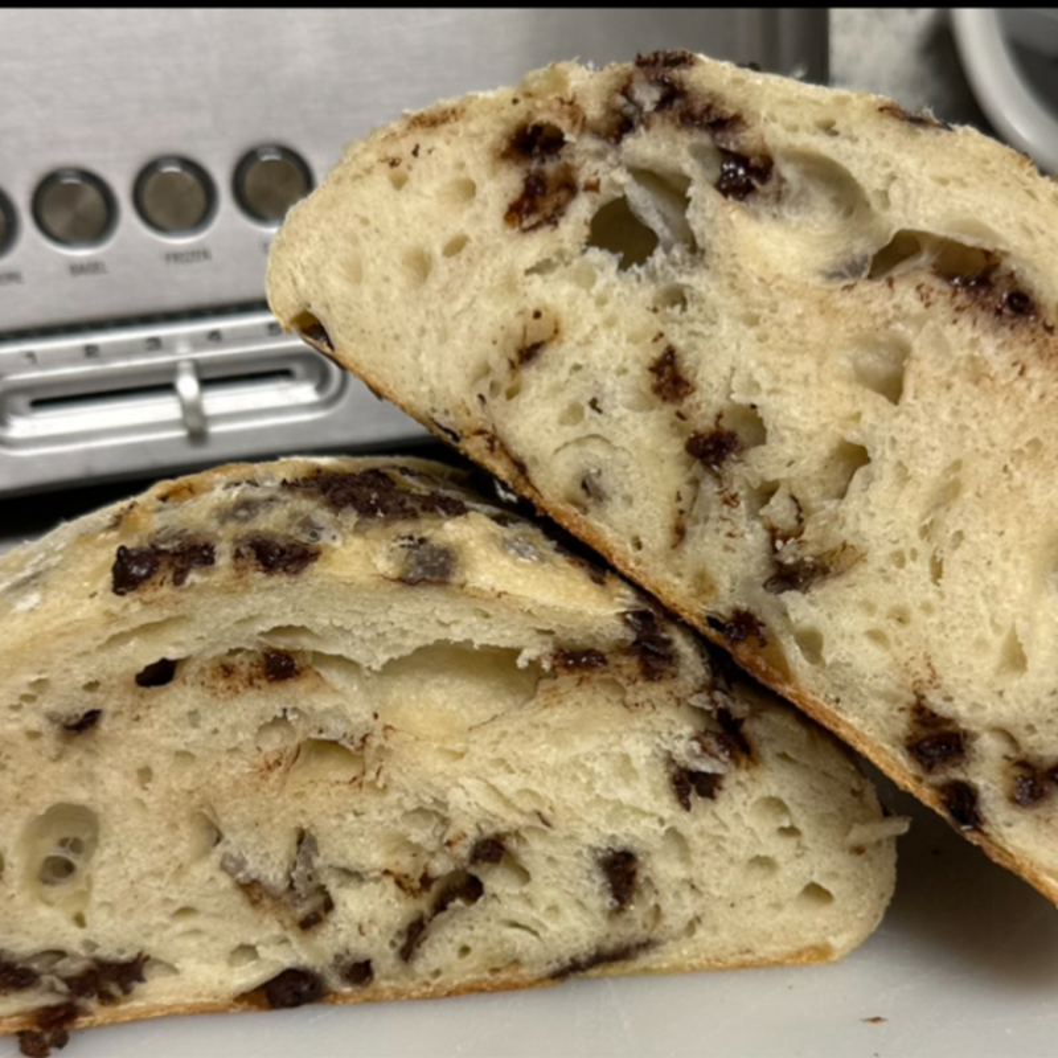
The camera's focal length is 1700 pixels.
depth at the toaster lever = 41.8 centimeters.
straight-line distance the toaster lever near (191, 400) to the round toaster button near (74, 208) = 5.3 centimeters.
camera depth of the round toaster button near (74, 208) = 40.5 centimeters.
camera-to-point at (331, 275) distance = 31.0 centimeters.
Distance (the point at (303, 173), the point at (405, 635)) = 16.4 centimeters.
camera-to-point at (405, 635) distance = 29.7 centimeters.
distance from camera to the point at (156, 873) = 30.5 centimeters.
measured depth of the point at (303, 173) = 41.8 centimeters.
